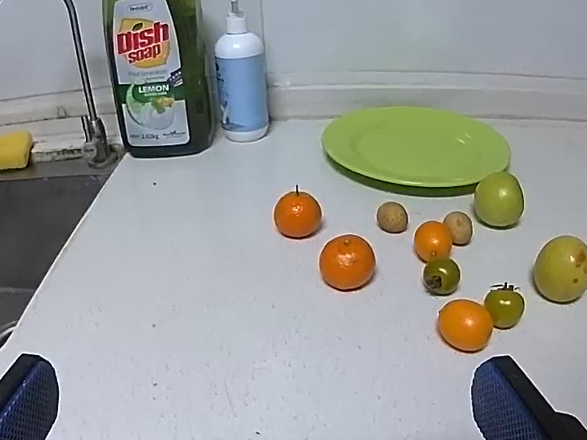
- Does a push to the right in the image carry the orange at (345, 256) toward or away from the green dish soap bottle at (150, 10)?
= away from
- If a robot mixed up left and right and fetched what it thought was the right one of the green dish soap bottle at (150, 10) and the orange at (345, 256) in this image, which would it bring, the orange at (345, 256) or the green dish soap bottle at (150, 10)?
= the green dish soap bottle
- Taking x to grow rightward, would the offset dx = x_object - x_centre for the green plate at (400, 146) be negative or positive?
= positive
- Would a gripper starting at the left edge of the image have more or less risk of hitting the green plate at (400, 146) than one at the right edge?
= less
